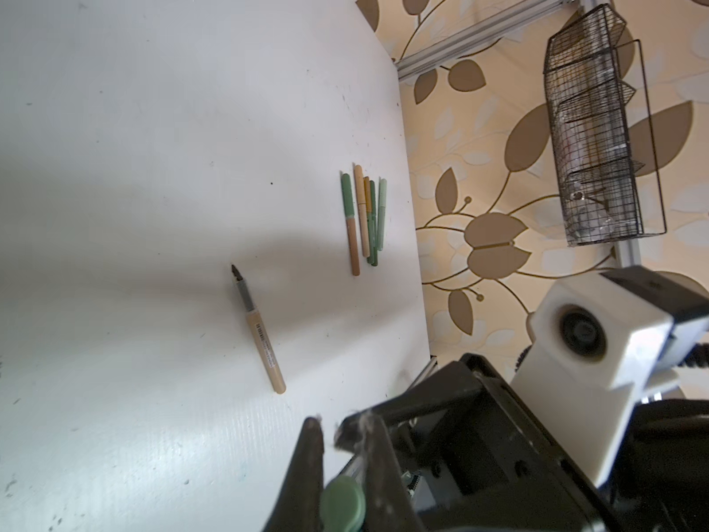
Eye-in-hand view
the surface at <139, 26> depth from viewpoint:
8 inches.
the surface at <28, 189> vs the surface at <256, 64> closest:
The surface at <28, 189>.
distance between the surface at <482, 227> and the surface at <28, 189>:
31 inches.
